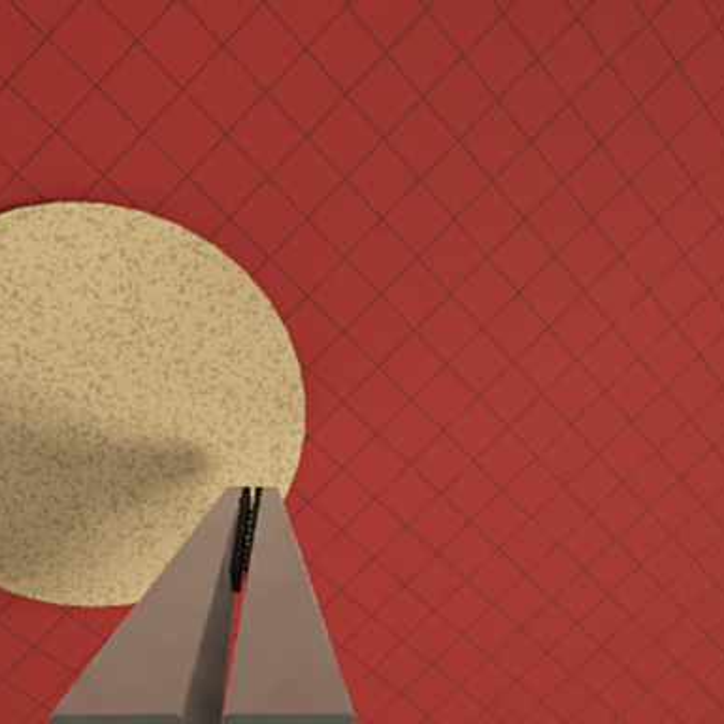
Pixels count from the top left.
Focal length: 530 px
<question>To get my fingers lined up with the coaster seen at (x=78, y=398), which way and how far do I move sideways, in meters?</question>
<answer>left: 0.036 m</answer>
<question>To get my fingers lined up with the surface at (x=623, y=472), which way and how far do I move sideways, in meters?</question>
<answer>right: 0.089 m</answer>
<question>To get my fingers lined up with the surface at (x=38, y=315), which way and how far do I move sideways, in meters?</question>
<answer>left: 0.042 m</answer>
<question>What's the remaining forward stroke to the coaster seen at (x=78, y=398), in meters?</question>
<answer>approximately 0.014 m</answer>
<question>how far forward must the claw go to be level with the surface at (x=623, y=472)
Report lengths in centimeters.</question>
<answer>approximately 2.5 cm</answer>
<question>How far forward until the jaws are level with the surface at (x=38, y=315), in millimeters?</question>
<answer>approximately 18 mm</answer>
